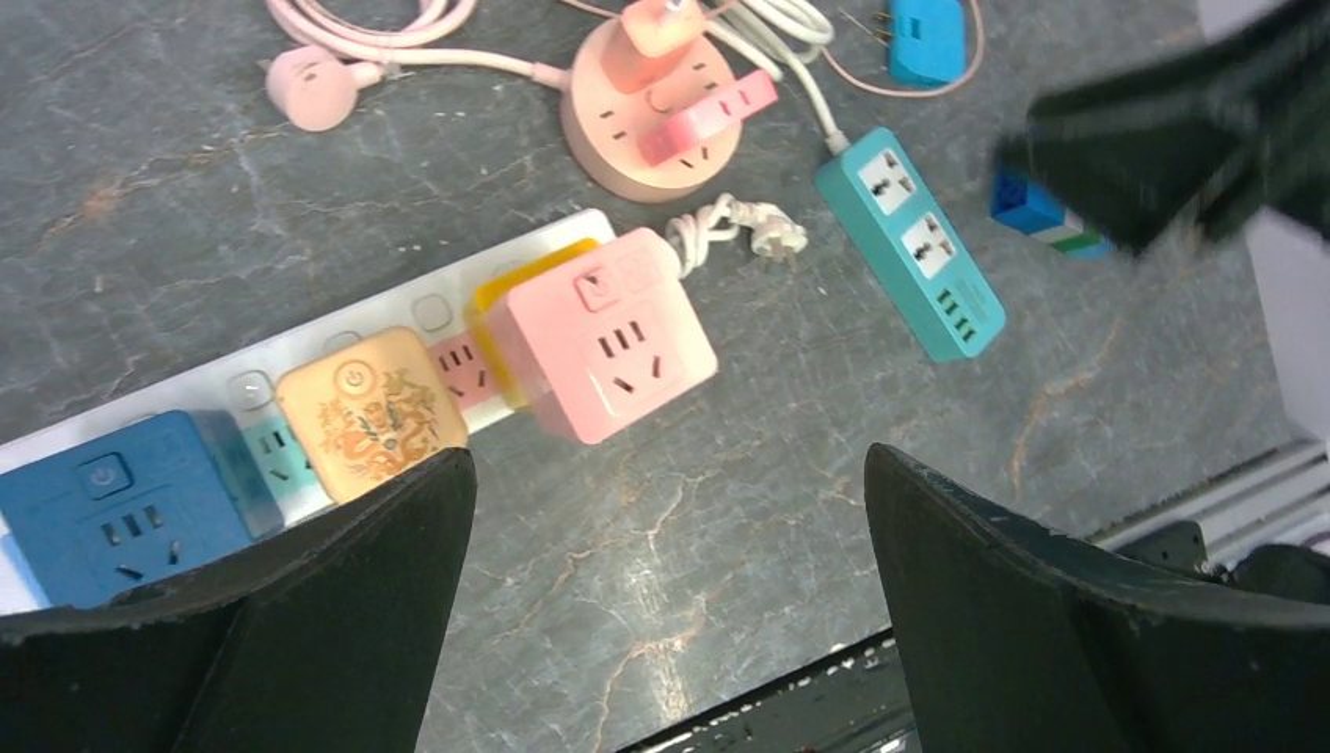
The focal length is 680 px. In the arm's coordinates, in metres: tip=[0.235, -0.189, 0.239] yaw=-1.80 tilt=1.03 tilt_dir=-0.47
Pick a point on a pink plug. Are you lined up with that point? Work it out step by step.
Pink plug: pixel (604, 353)
Going straight down, the gripper lands at: (516, 456)
Offset right in the image: about 0.008 m
Offset up in the image: about 0.036 m
Image right, in the arm's axes = (cos(yaw), sin(yaw)) = (cos(-1.80), sin(-1.80)) = (-0.227, -0.974)
Image up, in the arm's axes = (-sin(yaw), cos(yaw)) = (0.974, -0.227)
Move = offset right * image right + offset up * image up = 0.008 * (-0.227, -0.974) + 0.036 * (0.974, -0.227) = (0.033, -0.016) m
Target = tip + move = (0.235, -0.189) + (0.033, -0.016) = (0.268, -0.205) m
Length of the move = sqrt(0.033^2 + (-0.016)^2) = 0.037 m
Lined up (within 0.02 m)? 0.037 >= 0.02, so no
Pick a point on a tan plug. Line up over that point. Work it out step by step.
Tan plug: pixel (369, 411)
Going straight down, the gripper lands at: (516, 456)
Offset right in the image: about -0.068 m
Offset up in the image: about 0.018 m
Image right, in the arm's axes = (cos(yaw), sin(yaw)) = (cos(-1.80), sin(-1.80)) = (-0.227, -0.974)
Image up, in the arm's axes = (-sin(yaw), cos(yaw)) = (0.974, -0.227)
Move = offset right * image right + offset up * image up = -0.068 * (-0.227, -0.974) + 0.018 * (0.974, -0.227) = (0.033, 0.062) m
Target = tip + move = (0.235, -0.189) + (0.033, 0.062) = (0.268, -0.127) m
Length of the move = sqrt(0.033^2 + 0.062^2) = 0.070 m
Lined up before the move (within 0.02 m)? 0.070 >= 0.02, so no
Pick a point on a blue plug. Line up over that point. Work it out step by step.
Blue plug: pixel (118, 502)
Going straight down, the gripper lands at: (516, 456)
Offset right in the image: about -0.146 m
Offset up in the image: about -0.013 m
Image right, in the arm's axes = (cos(yaw), sin(yaw)) = (cos(-1.80), sin(-1.80)) = (-0.227, -0.974)
Image up, in the arm's axes = (-sin(yaw), cos(yaw)) = (0.974, -0.227)
Move = offset right * image right + offset up * image up = -0.146 * (-0.227, -0.974) + (-0.013) * (0.974, -0.227) = (0.020, 0.145) m
Target = tip + move = (0.235, -0.189) + (0.020, 0.145) = (0.255, -0.044) m
Length of the move = sqrt(0.020^2 + 0.145^2) = 0.146 m
Lined up before the move (within 0.02 m)? 0.146 >= 0.02, so no
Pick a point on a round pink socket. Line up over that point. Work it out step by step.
Round pink socket: pixel (628, 141)
Going straight down, the gripper lands at: (516, 456)
Offset right in the image: about 0.052 m
Offset up in the image: about 0.168 m
Image right, in the arm's axes = (cos(yaw), sin(yaw)) = (cos(-1.80), sin(-1.80)) = (-0.227, -0.974)
Image up, in the arm's axes = (-sin(yaw), cos(yaw)) = (0.974, -0.227)
Move = offset right * image right + offset up * image up = 0.052 * (-0.227, -0.974) + 0.168 * (0.974, -0.227) = (0.152, -0.089) m
Target = tip + move = (0.235, -0.189) + (0.152, -0.089) = (0.387, -0.278) m
Length of the move = sqrt(0.152^2 + (-0.089)^2) = 0.176 m
Lined up before the move (within 0.02 m)? 0.176 >= 0.02, so no
